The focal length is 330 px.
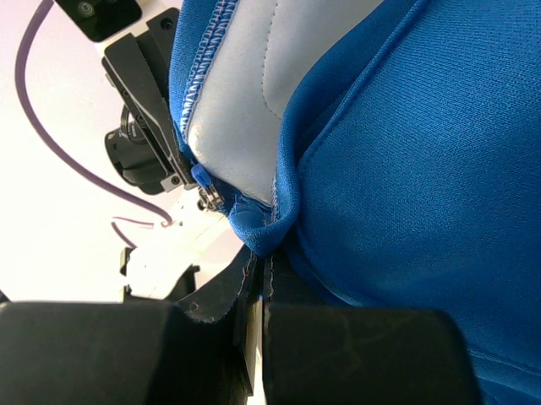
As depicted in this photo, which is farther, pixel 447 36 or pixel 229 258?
pixel 229 258

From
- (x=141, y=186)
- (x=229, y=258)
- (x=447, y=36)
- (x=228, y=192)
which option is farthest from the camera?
(x=229, y=258)

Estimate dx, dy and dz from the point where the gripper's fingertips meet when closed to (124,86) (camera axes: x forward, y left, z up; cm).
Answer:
(3.3, 7.9, 8.2)

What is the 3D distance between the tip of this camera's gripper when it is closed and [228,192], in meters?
0.028

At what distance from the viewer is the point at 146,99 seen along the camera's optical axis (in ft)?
0.571

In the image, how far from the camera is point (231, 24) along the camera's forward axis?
0.118 meters

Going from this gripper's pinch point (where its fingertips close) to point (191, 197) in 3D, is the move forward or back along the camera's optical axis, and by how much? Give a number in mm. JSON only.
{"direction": "forward", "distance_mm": 213}

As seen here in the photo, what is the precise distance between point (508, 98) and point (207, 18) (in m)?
0.100

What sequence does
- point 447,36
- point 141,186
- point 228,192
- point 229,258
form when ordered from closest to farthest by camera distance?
1. point 447,36
2. point 228,192
3. point 141,186
4. point 229,258

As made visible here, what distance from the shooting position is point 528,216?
0.334 feet

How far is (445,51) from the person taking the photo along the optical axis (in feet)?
0.329

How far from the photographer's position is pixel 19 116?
0.581 metres

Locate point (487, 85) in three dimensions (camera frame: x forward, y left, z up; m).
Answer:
(0.096, -0.061, 0.034)

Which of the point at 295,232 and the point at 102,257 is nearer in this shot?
the point at 295,232

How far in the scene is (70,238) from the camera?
0.698 meters

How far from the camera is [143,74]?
18.0cm

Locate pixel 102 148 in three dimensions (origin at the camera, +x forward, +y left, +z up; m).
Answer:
(0.637, 0.337, 0.100)

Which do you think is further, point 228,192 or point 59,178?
point 59,178

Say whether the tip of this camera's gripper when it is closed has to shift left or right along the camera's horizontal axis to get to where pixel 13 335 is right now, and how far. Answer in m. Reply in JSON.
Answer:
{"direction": "left", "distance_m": 0.020}

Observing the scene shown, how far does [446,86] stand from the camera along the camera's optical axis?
0.102 meters

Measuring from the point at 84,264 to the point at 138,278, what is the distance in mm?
406

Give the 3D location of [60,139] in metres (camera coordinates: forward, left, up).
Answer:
(0.612, 0.404, 0.114)

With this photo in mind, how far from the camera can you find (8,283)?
2.319ft

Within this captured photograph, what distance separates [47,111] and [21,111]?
42mm

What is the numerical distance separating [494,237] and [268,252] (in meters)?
0.074

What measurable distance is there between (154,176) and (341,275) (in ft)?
0.742

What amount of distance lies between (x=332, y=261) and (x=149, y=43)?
0.159 metres
